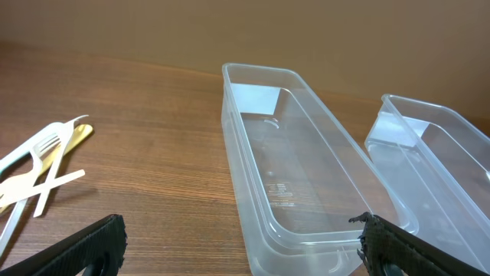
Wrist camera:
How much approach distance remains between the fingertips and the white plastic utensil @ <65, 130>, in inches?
9.0 in
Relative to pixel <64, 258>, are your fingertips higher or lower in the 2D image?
Higher
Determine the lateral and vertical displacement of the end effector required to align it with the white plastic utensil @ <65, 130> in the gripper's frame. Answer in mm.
Left: 240 mm and down: 63 mm
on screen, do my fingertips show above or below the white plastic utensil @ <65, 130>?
Below
